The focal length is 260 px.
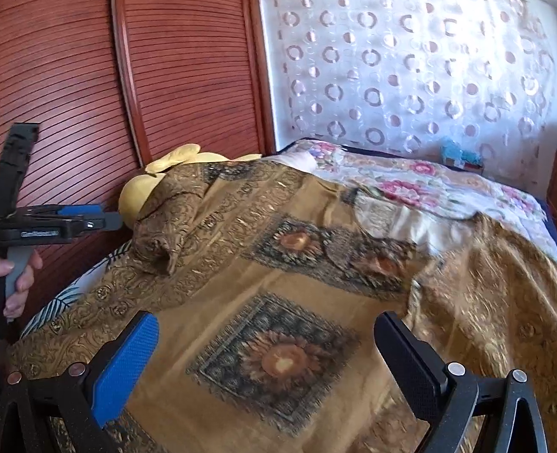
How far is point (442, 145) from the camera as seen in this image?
5.238 ft

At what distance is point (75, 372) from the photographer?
5.4 centimetres

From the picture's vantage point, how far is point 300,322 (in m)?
0.202

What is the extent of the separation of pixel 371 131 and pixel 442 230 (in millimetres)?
1811

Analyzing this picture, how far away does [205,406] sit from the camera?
140 mm

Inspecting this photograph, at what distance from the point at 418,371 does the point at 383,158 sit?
53.06 inches

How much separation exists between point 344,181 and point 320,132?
1205mm

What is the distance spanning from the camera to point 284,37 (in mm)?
1772

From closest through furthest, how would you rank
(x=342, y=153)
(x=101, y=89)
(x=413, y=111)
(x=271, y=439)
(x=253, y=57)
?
(x=271, y=439), (x=101, y=89), (x=253, y=57), (x=342, y=153), (x=413, y=111)

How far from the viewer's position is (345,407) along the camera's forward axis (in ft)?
0.428

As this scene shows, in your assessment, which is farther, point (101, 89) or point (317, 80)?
point (317, 80)

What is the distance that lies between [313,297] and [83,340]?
0.213 metres

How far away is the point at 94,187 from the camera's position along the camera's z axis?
26.57 inches

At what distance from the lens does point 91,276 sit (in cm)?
27.3

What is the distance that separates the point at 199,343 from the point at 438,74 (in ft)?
6.701

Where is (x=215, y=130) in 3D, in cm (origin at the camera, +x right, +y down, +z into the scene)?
(-26.2, -41.2, 103.9)

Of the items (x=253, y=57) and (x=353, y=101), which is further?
(x=353, y=101)

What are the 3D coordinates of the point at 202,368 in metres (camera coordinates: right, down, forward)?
(-0.056, 0.106, 0.170)

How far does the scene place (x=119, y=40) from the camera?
21.57 inches

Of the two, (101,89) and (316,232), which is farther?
(101,89)

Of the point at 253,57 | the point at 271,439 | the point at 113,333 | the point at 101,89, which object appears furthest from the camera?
the point at 253,57

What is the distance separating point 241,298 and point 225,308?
0.017 meters

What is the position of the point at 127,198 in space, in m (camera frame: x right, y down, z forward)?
(-0.410, -0.081, 0.627)
